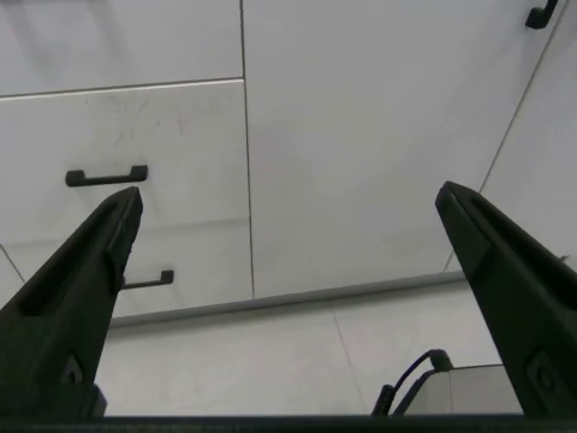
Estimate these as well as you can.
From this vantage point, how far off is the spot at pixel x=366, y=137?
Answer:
0.561 meters.
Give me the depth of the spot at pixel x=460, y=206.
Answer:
0.122 meters.
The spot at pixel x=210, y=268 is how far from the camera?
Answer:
0.669 meters.
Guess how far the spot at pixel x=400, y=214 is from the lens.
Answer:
0.678 meters.
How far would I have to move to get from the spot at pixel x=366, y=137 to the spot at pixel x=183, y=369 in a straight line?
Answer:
0.542 meters.
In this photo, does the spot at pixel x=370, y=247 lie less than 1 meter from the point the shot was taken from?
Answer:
Yep.
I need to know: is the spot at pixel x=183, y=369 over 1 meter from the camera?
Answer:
Nope.
